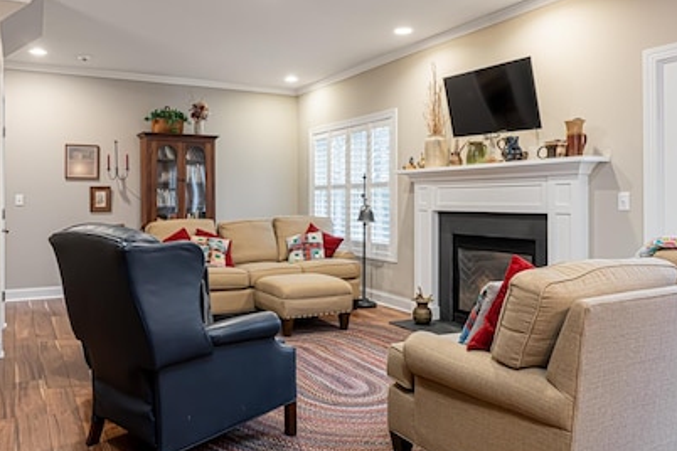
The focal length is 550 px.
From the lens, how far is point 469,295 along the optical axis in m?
5.10

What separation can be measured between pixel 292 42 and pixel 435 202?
2.14 metres

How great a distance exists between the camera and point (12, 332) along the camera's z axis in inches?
189

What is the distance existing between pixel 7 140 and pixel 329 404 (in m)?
5.14

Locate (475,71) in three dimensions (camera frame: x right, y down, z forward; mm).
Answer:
(1153, -1301, 4764)

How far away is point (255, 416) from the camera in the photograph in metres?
2.48

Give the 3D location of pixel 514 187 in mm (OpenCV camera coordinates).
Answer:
(1396, -300, 4485)

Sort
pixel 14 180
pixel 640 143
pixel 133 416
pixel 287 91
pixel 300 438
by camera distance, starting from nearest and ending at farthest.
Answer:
pixel 133 416, pixel 300 438, pixel 640 143, pixel 14 180, pixel 287 91

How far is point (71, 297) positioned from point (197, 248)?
680 millimetres

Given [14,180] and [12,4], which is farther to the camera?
[14,180]

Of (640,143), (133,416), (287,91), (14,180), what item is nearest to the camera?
(133,416)

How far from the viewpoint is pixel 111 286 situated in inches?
82.8

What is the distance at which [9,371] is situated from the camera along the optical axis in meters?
3.74

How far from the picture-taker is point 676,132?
3547 mm

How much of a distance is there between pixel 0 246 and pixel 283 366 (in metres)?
2.78

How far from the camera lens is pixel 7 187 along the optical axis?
6.13 m

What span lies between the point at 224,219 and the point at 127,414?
5.29 metres

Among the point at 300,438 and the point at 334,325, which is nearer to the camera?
the point at 300,438

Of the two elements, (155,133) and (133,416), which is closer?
(133,416)

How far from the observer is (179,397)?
2.19 m

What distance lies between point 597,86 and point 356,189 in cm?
315

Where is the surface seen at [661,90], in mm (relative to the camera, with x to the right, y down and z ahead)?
(2039, -858, 3619)

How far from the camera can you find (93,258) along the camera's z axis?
7.05 ft
